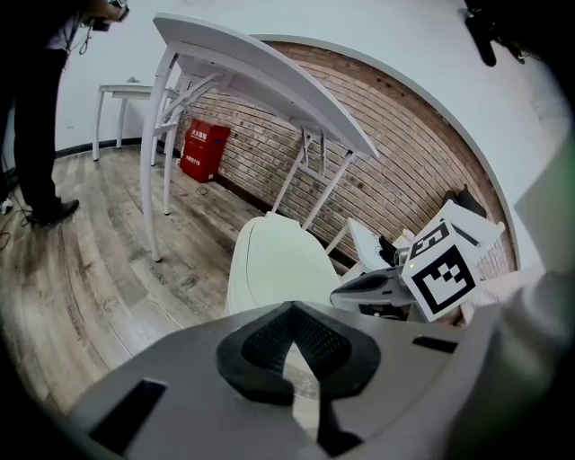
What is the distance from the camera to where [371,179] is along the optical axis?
32.77 inches

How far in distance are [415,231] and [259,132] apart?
58.17 inches

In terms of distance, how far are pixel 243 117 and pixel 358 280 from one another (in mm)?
1378

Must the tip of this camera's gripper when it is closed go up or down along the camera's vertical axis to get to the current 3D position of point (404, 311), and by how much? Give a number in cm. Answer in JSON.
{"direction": "down", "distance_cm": 3.6}

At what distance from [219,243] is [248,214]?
1.380 ft

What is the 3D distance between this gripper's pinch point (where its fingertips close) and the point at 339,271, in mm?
1046

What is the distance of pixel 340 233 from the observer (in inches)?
28.44

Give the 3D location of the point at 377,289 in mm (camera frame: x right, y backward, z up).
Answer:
(114, -149, -75)

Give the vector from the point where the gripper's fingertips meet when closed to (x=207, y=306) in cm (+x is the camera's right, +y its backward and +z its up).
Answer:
(-32.2, -32.3, -23.4)

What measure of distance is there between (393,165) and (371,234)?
572 millimetres

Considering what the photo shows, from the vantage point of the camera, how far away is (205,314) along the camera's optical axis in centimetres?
40.7

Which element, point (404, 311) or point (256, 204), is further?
point (256, 204)

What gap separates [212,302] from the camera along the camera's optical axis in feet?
1.501

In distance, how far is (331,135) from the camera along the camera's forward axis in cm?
49.0

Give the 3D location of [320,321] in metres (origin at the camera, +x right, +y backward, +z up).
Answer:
(0.019, -0.073, -0.055)

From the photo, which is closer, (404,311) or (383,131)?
(404,311)

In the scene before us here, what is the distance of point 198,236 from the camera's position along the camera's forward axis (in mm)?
659

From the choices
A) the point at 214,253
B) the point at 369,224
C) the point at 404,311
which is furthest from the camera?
the point at 369,224

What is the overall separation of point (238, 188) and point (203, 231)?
2.068 ft

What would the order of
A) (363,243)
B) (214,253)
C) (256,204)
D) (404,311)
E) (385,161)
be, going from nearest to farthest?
(404,311), (363,243), (214,253), (385,161), (256,204)

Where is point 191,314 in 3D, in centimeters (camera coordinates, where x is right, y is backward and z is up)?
(-35.1, -38.1, -30.0)

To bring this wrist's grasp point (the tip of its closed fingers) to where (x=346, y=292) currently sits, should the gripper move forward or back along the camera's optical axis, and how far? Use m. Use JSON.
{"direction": "forward", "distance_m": 0.074}

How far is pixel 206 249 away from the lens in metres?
0.630

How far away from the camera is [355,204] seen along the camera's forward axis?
3.073 feet

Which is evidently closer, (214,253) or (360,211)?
(214,253)

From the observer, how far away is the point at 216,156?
106.9cm

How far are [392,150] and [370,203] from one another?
0.408 m
